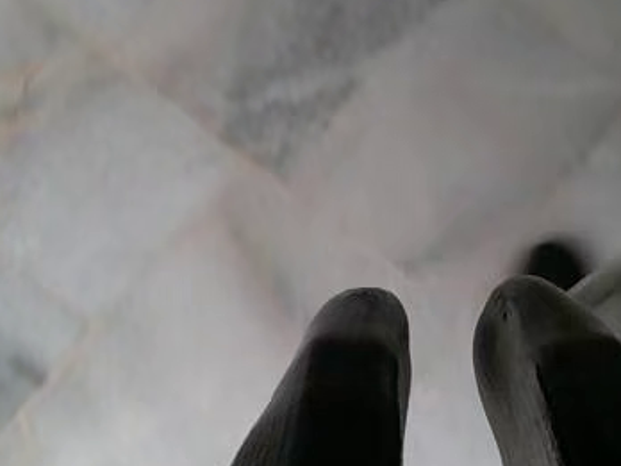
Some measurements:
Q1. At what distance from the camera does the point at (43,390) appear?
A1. Depth: 77.6 cm.

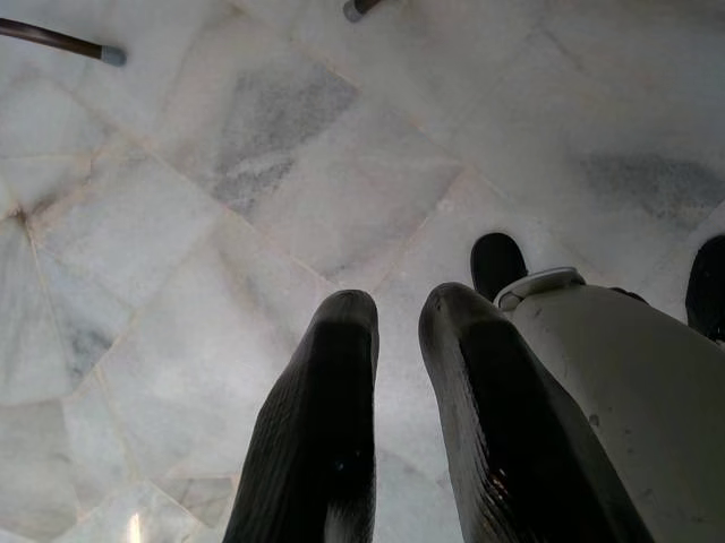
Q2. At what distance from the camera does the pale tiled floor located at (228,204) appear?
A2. Depth: 70.6 cm.

